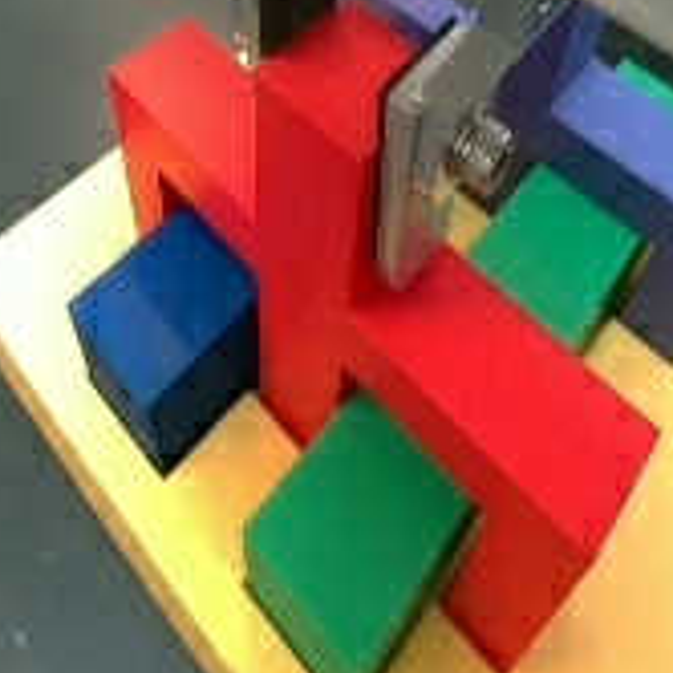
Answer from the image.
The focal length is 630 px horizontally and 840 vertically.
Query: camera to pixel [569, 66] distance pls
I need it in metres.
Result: Looks like 0.199m.
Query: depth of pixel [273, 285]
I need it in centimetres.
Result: Maybe 16.1cm.
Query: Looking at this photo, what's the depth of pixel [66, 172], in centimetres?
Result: I'd say 30.9cm.
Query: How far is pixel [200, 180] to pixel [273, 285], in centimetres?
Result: Roughly 2.9cm in a straight line.
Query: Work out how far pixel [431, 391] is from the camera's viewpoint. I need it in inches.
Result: Somewhere near 5.2in.
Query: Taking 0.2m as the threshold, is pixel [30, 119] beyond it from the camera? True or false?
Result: true
